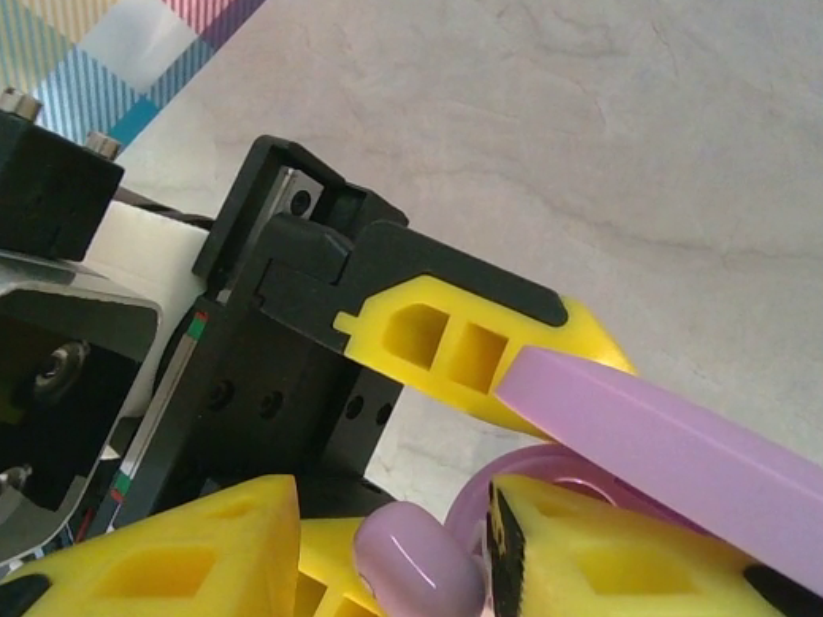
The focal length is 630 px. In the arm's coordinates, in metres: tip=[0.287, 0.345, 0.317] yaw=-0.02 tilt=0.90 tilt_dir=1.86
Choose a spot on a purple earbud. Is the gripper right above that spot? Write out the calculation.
Purple earbud: at (414, 586)
Where the gripper would land: (392, 508)
Error right in the picture ≈ 0.004 m
Error up in the picture ≈ -0.010 m
Picture right, in the arm's axes = (cos(yaw), sin(yaw)) = (cos(-0.02), sin(-0.02)) = (1.000, -0.020)
Picture up, in the arm's axes = (-sin(yaw), cos(yaw)) = (0.020, 1.000)
Move = error right × picture right + error up × picture up = 0.004 × (1.000, -0.020) + (-0.010) × (0.020, 1.000) = (0.004, -0.010) m
Goal = tip + move = (0.287, 0.345) + (0.004, -0.010) = (0.291, 0.335) m
Length of the move = √(0.004² + (-0.010)²) = 0.011 m
Lined up (within 0.02 m)? 0.011 < 0.02, so yes
